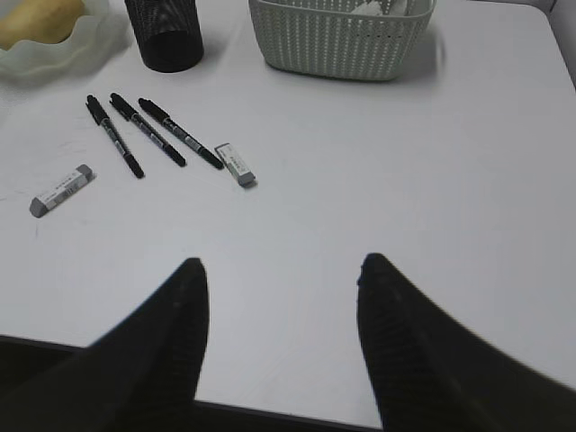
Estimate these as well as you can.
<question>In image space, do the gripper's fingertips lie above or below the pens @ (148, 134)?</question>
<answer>below</answer>
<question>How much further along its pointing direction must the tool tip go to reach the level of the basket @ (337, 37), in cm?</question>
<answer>38.2 centimetres</answer>
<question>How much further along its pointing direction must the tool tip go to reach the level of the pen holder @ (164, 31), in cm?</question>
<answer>41.2 centimetres</answer>
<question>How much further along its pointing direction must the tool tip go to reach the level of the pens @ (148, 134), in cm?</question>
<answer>33.6 centimetres</answer>
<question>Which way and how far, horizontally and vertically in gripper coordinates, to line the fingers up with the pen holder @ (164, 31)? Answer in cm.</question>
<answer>left 12.2 centimetres and up 4.1 centimetres</answer>
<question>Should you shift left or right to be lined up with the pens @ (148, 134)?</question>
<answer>left</answer>
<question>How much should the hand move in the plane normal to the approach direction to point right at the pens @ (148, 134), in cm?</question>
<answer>left 13.1 centimetres and down 5.1 centimetres</answer>
